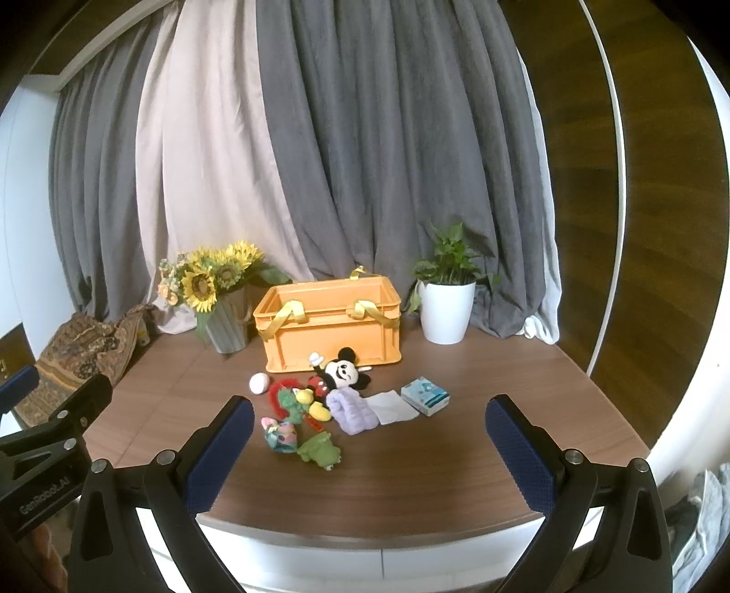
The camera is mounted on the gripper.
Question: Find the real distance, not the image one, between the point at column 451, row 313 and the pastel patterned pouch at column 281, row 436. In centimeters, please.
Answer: 42.8 centimeters

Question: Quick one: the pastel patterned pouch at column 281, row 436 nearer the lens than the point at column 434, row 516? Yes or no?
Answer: no

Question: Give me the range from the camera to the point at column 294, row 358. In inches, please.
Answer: 22.0 inches

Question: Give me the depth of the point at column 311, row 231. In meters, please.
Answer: 0.694 meters

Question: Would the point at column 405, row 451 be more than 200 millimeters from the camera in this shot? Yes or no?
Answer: yes

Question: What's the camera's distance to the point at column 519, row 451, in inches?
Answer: 2.9 inches

